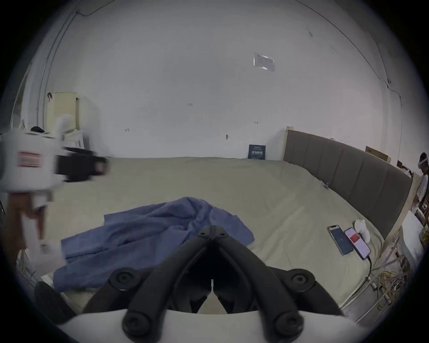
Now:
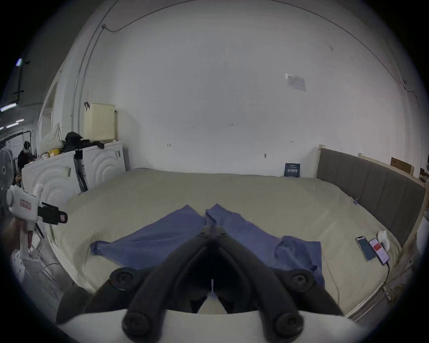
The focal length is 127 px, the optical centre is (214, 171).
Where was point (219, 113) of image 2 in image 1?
[177, 93]
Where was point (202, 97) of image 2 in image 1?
[161, 77]
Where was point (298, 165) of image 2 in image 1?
[263, 147]
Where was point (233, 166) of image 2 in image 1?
[192, 149]
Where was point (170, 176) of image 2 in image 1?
[126, 162]
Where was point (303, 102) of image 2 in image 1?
[271, 83]
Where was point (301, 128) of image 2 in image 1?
[266, 109]
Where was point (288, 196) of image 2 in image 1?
[247, 178]
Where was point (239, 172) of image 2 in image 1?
[200, 155]
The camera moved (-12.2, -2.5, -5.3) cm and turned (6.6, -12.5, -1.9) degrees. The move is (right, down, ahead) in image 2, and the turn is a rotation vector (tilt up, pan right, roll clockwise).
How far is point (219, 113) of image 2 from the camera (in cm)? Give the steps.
Same point in image 1: (177, 93)
Lens distortion: too large to triangulate
Depth ≈ 110.4 cm
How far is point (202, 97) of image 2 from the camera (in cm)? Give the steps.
Same point in image 1: (161, 77)
Lens distortion: too large to triangulate
Depth ≈ 108.1 cm
